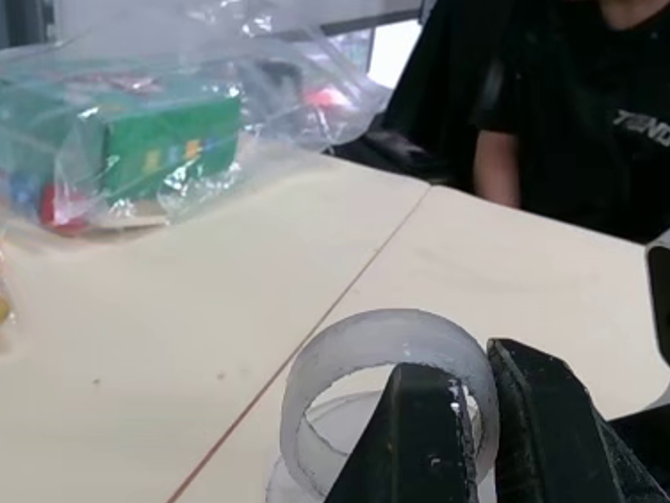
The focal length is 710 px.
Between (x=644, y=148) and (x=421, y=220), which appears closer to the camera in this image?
(x=421, y=220)

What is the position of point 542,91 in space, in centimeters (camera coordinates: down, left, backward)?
(-21.8, -28.5, -96.2)

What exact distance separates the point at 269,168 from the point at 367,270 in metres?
0.183

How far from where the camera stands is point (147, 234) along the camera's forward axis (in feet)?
1.754

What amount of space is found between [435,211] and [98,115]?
0.300 metres

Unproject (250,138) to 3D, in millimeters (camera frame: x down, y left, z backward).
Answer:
(-98, 73, -640)

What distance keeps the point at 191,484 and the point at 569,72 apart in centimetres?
79.4

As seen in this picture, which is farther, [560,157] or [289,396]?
[560,157]

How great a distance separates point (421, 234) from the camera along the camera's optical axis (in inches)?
23.79

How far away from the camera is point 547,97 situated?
956 millimetres

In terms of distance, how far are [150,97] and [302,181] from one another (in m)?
0.164

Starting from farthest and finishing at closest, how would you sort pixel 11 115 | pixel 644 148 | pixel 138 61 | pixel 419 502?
pixel 644 148
pixel 138 61
pixel 11 115
pixel 419 502

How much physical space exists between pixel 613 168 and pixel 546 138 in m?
0.105

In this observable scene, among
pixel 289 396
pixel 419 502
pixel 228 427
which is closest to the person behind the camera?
pixel 419 502

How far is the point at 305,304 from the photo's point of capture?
1.577 ft

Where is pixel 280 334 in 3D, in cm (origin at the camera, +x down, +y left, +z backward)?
(5.3, 3.3, -44.5)

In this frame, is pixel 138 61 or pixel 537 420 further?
pixel 138 61

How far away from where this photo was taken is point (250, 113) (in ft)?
2.089

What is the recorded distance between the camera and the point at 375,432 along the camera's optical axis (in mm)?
73

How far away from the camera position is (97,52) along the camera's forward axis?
61.2cm

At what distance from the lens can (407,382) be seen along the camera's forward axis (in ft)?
0.256

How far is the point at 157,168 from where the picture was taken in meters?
0.547

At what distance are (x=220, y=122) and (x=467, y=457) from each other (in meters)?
0.563
